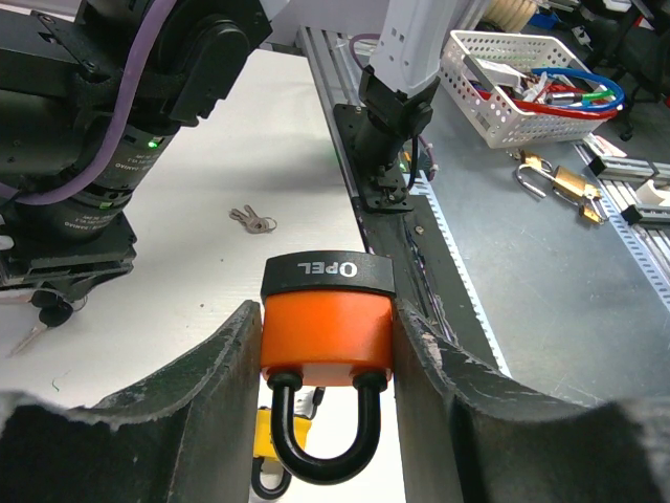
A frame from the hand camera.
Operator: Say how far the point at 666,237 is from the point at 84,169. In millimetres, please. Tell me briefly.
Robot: My estimate is 898 millimeters.
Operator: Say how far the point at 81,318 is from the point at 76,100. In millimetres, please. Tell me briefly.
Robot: My estimate is 237 millimeters.
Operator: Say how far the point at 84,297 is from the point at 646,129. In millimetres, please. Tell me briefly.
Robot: My estimate is 3873 millimeters.
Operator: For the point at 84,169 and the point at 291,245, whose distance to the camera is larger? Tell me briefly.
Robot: The farther one is the point at 291,245.
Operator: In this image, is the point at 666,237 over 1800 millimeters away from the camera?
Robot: No
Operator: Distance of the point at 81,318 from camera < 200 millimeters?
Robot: No
